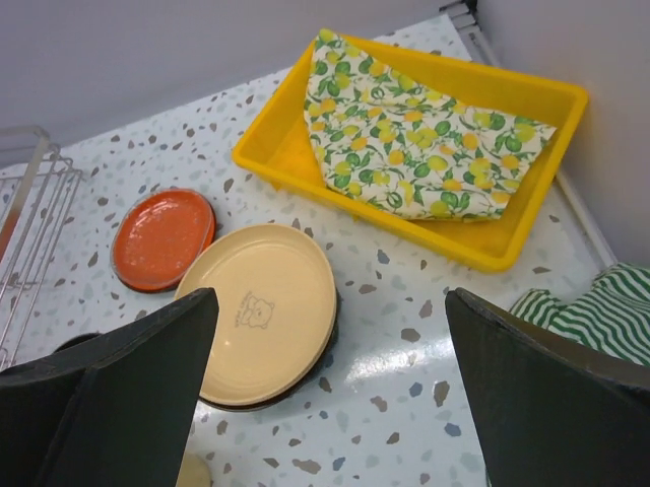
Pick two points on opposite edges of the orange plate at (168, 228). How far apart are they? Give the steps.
True size ≈ 15.4 cm
Edge pixels: (124, 284), (197, 193)
Size in pixels = sqrt((197 - 124)^2 + (284 - 193)^2) = 117 px
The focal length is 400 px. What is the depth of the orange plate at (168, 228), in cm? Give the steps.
Distance = focal length * true size / size in pixels = 400 * 15.4 / 117 = 52.6 cm
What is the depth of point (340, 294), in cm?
47.9
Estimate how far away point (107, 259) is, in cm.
58.2
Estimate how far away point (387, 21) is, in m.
0.658
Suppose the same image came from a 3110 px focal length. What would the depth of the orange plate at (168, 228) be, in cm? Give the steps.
Distance = focal length * true size / size in pixels = 3110 * 15.4 / 117 = 409.4 cm
